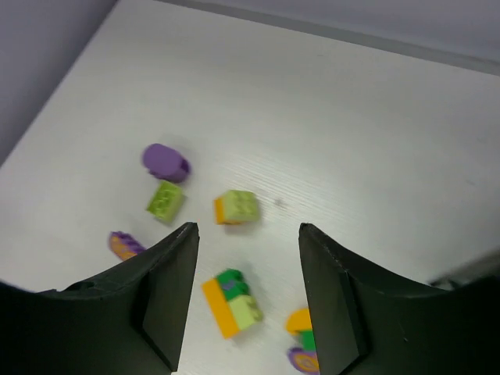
Input: If you subtract the horizontal image position of the lime green brick at pixel <240, 206> from that of the purple lego at pixel <164, 162>, measured from the left edge, is the result positive?
Output: No.
Input: An instruction says 'move ___ from the purple lego at pixel <164, 162> to reach the lime green brick at pixel <240, 206>' in the camera's view. Which word would make it wrong, right or left?
Output: Left.
Input: In a per-half count of items, which half's total, left or right, does the lime-green brick at pixel <167, 199> not add to?
Output: Right.
